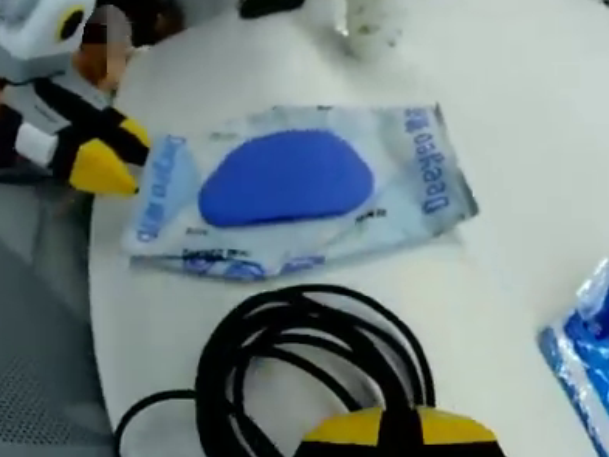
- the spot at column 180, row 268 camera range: 0.190 metres
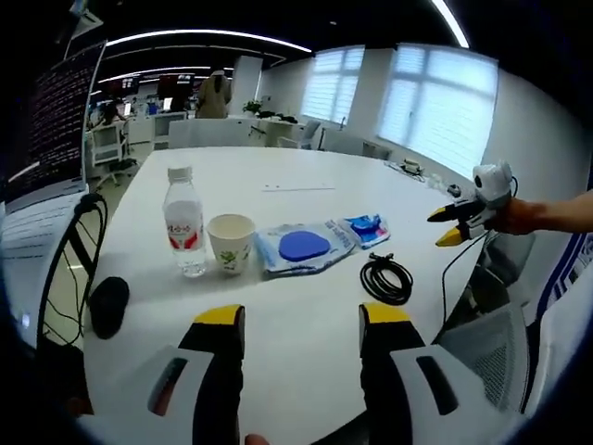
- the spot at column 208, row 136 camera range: 0.992 metres
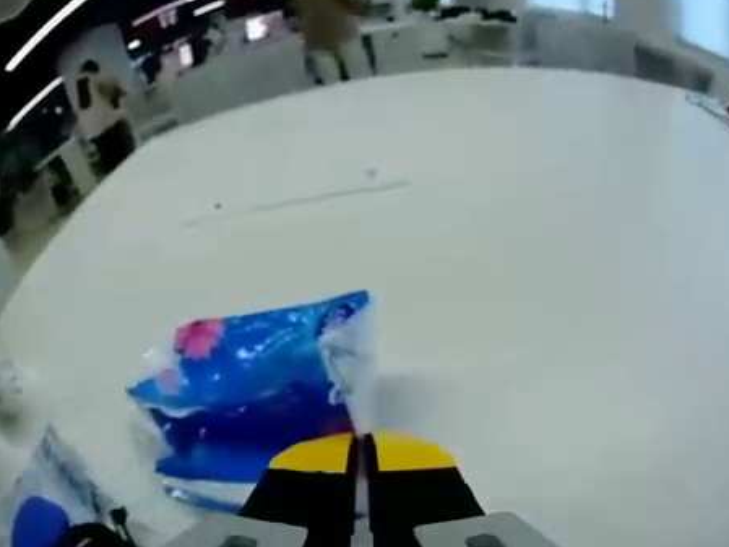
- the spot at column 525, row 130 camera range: 0.432 metres
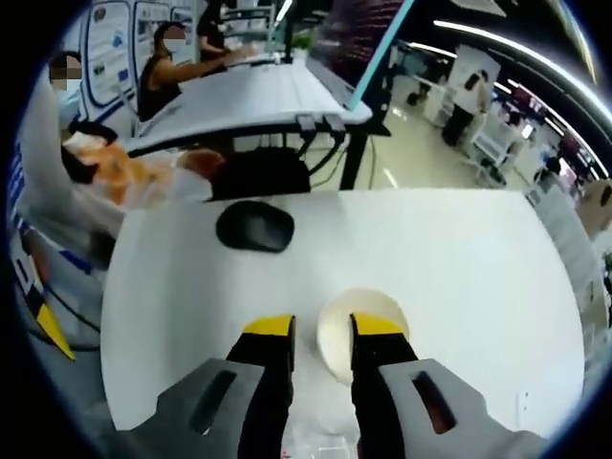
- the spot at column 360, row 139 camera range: 0.355 metres
